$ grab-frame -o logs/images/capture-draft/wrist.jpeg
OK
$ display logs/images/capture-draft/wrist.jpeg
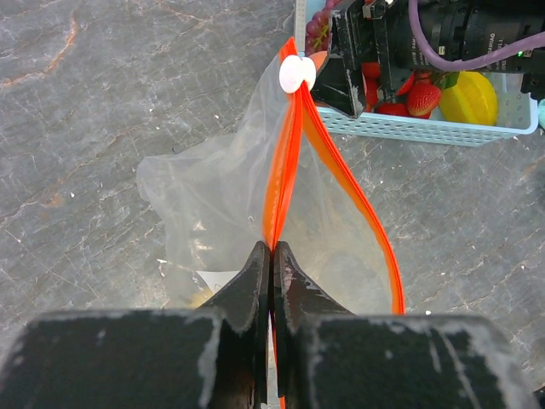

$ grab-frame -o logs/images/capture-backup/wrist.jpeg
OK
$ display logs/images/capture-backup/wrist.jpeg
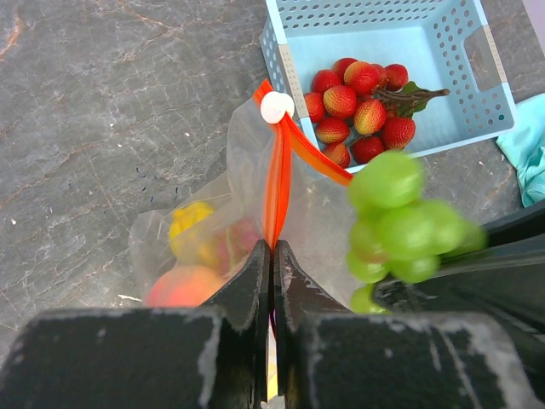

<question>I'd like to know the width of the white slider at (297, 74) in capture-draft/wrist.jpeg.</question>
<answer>16 mm or so.</answer>
